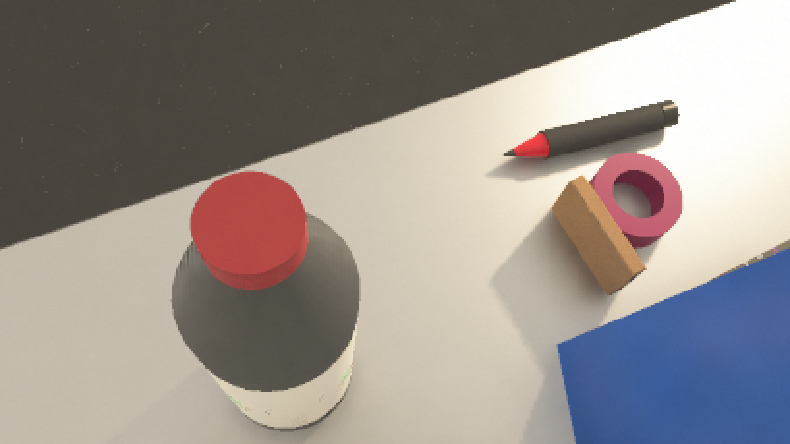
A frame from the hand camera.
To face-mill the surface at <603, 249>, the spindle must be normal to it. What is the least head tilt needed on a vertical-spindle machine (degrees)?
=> 89 degrees
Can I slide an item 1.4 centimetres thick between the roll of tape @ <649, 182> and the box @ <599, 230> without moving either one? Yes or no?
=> no
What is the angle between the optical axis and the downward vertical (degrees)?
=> 24 degrees
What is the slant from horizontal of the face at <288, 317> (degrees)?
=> 64 degrees
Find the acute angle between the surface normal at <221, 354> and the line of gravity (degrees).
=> 64 degrees
